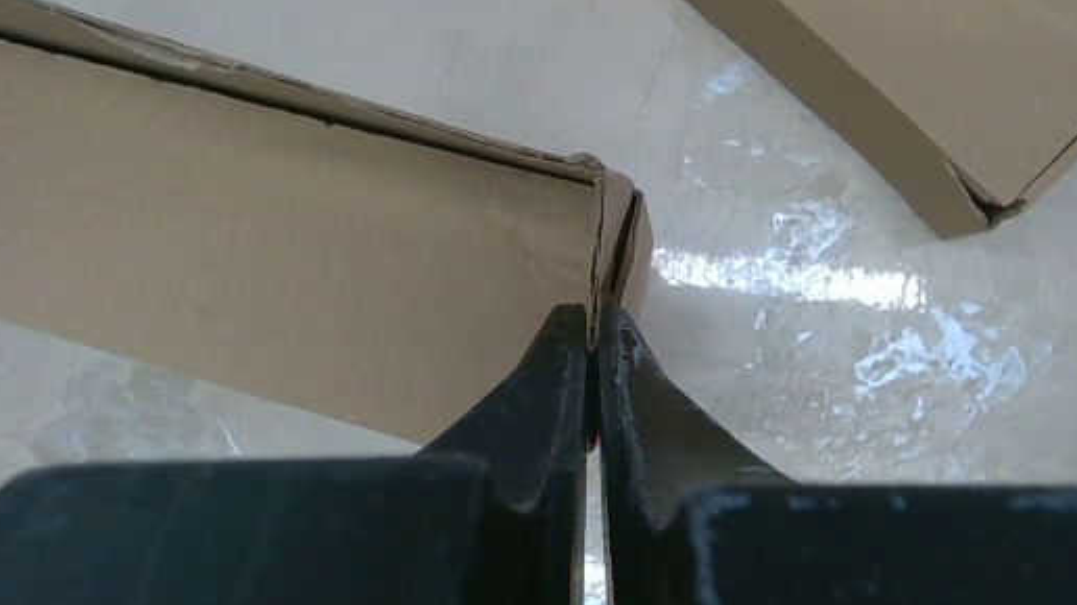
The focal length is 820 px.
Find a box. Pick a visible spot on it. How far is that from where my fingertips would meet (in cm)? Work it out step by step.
Where the fingertips would meet: at (593, 324), depth ≈ 14.9 cm
Box: at (151, 201), depth ≈ 18.9 cm
Forward = object depth − fingertip depth = 18.9 − 14.9 = 4.0 cm
Right of the fingertips ≈ -10.3 cm
Down from the fingertips ≈ -2.4 cm
Total distance = √(forward² + right² + down²) = √(4.0² + (-10.3)² + (-2.4)²) = 11.3 cm
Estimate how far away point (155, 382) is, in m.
0.360
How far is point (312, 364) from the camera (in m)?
0.182
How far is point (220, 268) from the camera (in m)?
0.185
